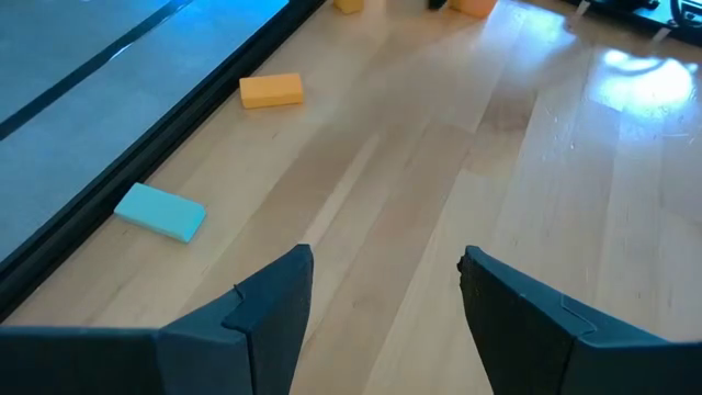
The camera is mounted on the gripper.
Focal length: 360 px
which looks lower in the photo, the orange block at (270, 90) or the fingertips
The fingertips
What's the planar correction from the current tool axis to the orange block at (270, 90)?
Left 9.6 cm; up 3.9 cm
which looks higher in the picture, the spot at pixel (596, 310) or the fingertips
The fingertips
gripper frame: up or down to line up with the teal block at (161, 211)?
Down
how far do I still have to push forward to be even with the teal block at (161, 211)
16.4 cm
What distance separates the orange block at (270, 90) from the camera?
35.8 cm
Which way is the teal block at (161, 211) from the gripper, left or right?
Left
